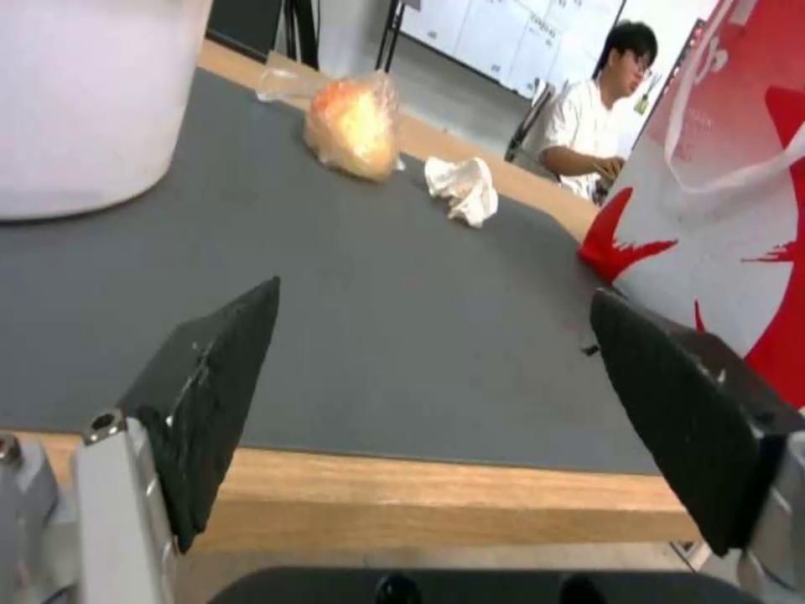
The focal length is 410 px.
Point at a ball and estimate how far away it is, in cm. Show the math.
Position in the image: (353, 127)
Edge pixels: (304, 127), (396, 126)
Size in pixels = √((396 − 304)² + (127 − 126)²) = 92 px
True size ≈ 8.8 cm
Distance = focal length × true size / size in pixels = 410 × 8.8 / 92 = 39.2 cm
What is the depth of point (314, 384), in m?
0.183
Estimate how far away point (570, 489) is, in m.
0.209
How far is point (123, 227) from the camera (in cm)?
20.0
